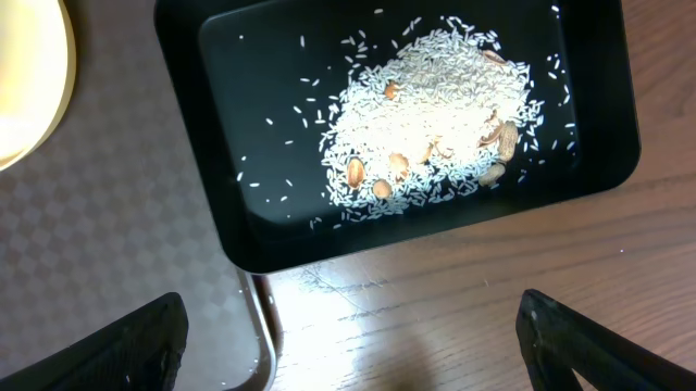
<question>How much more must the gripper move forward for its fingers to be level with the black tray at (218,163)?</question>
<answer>15.6 cm</answer>
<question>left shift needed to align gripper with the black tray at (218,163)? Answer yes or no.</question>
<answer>yes</answer>
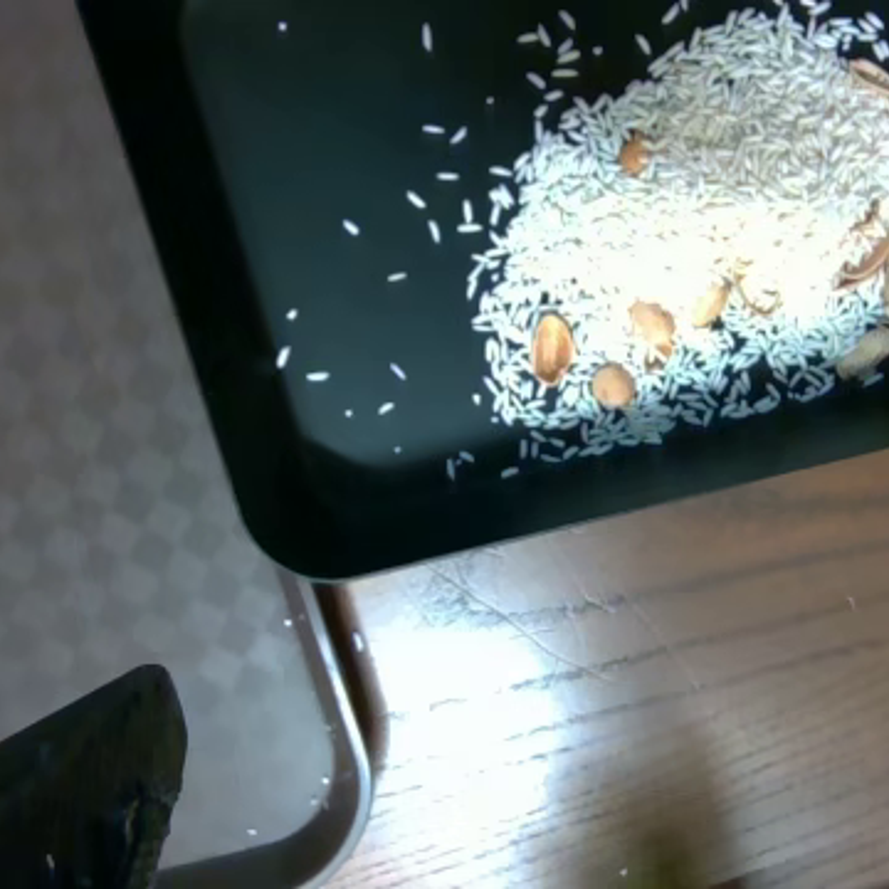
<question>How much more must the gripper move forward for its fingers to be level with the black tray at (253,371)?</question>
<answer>15.7 cm</answer>
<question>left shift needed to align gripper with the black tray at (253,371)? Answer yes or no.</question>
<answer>yes</answer>
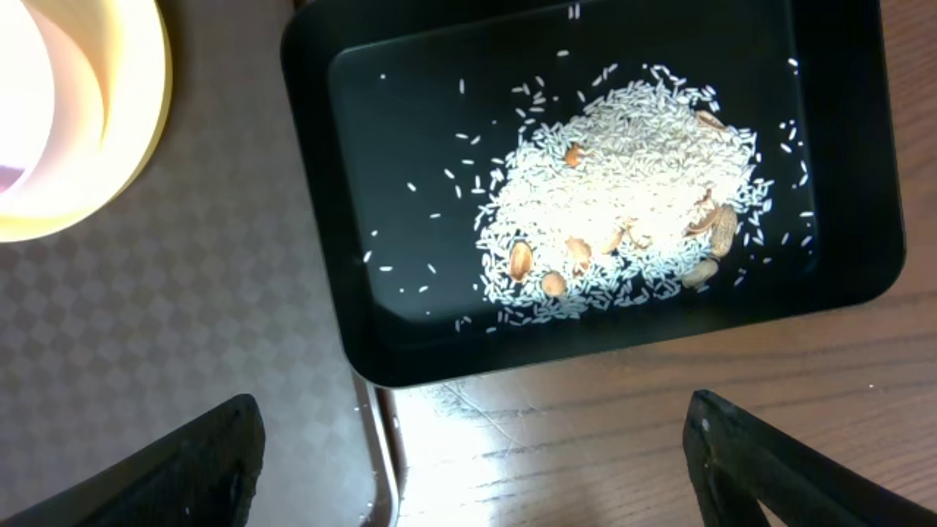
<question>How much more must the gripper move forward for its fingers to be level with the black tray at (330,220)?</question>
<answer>15.2 cm</answer>
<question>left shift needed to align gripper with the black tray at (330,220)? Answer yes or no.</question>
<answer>yes</answer>
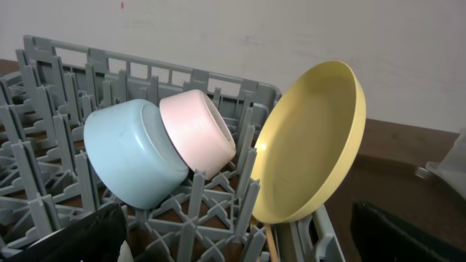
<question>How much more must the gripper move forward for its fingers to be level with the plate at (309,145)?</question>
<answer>15.8 cm</answer>
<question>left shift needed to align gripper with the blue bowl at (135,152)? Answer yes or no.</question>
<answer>yes</answer>
